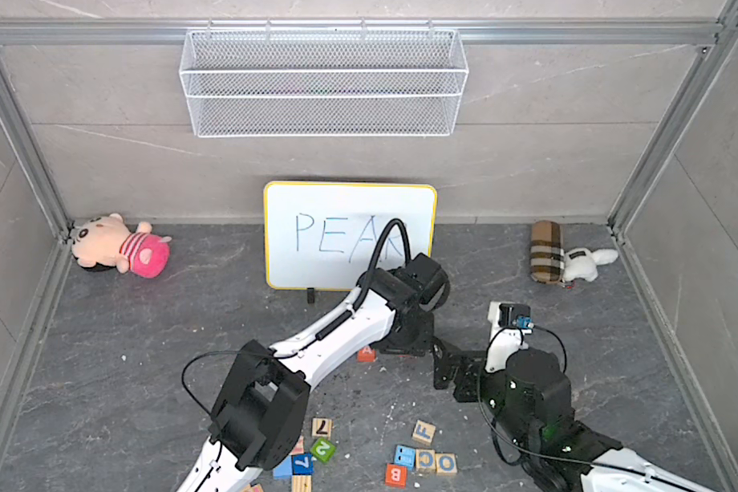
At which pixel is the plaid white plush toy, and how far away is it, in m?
(550, 263), 1.119 m
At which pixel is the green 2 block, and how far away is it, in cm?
(322, 449), 90.6 cm
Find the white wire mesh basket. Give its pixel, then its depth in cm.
(228, 92), 95.5 cm
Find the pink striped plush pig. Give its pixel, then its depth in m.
(105, 240), 1.109 m
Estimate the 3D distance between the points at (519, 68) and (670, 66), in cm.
26.0
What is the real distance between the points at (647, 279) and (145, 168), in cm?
104.7
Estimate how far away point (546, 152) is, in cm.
113.7
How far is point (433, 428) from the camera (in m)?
0.94
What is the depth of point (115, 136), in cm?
111.0
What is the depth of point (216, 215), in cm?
126.7
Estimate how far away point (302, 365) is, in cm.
66.0
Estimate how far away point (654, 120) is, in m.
1.09
